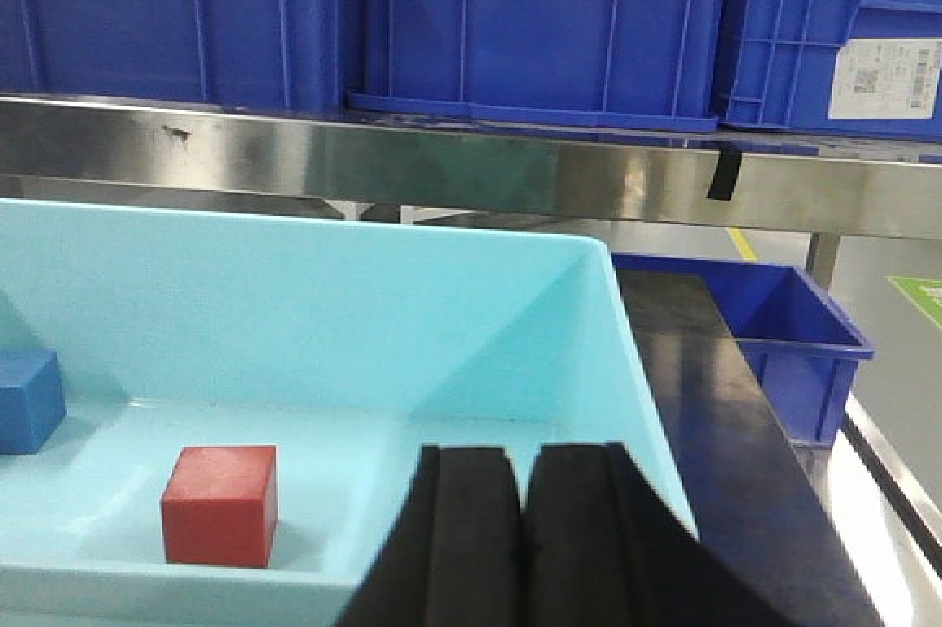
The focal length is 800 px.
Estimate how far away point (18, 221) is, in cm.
37.6
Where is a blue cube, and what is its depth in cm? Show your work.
Pixel: (26, 400)
Endpoints: (33, 350), (33, 454)
Apparent span = 454 − 350 = 104 px
True span ≈ 4.7 cm
Distance = focal length × true span ÷ apparent span = 800 × 4.7 ÷ 104 = 36.2 cm
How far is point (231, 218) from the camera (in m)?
0.37
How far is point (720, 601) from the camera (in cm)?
7.7
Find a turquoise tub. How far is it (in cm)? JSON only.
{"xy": [375, 324], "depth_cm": 38.8}
